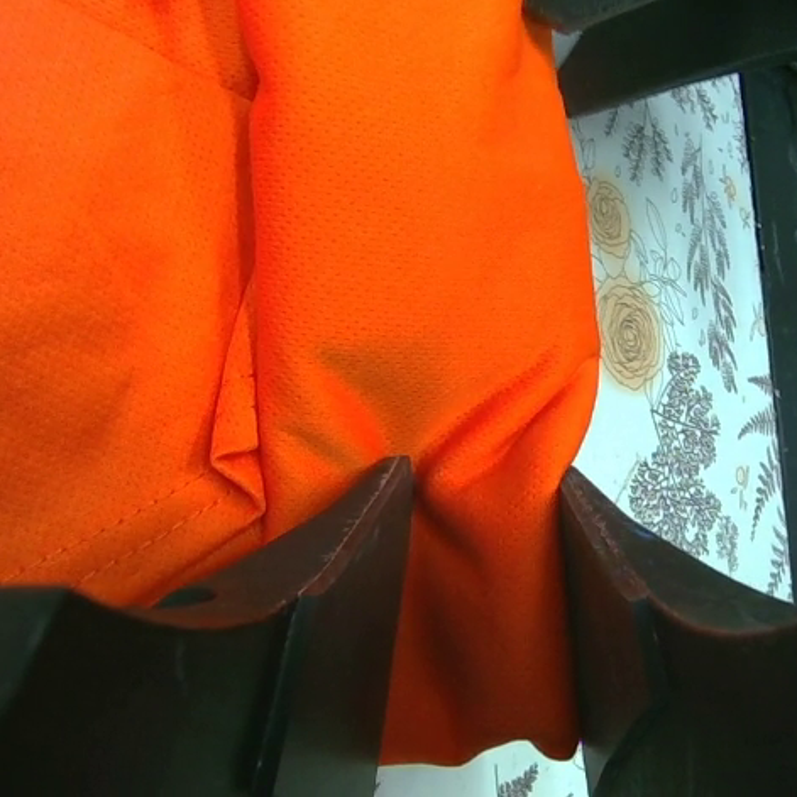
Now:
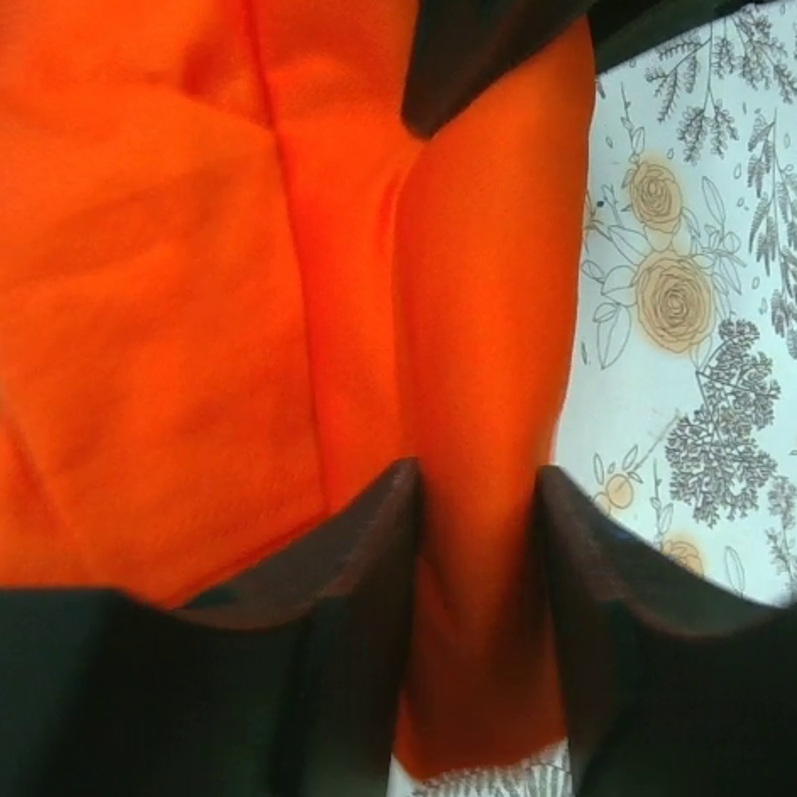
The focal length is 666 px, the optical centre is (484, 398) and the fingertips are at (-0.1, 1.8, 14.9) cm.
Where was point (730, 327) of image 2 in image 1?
[676, 360]
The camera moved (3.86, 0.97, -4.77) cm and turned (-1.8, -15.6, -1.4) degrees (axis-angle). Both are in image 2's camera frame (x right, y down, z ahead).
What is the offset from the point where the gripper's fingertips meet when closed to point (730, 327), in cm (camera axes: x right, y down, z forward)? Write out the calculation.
Same point in image 1: (676, 360)
Lens distortion: small
With the camera's turn undone = (676, 360) rotated by (1.8, 15.6, 1.4) degrees = (897, 340)
Parallax in x = 897 − 730 = 167 px
Pixels from centre = 897 − 484 = 413 px
Depth = (focal length × move right − pixels from centre × move ahead) / parallax = (666 × 3.86 − 413 × (-4.77)) / 167 = (2570.76 − (-1970.01)) / 167 = 4540.77 / 167 = 27.2 cm
Right of the camera = (x − centre x) × depth / focal length = (730 − 484) × 27.2 / 666 = 10.0 cm
Down from the camera = (y − centre y) × depth / focal length = (327 − 398) × 27.2 / 666 = -2.9 cm
From the fingertips = (right, down, depth) − fingertips = (10.0, -2.9, 27.2) − (-0.1, 1.8, 14.9) = (10.1, -4.7, 12.3) cm
Would the fingertips close on that exact spot? no
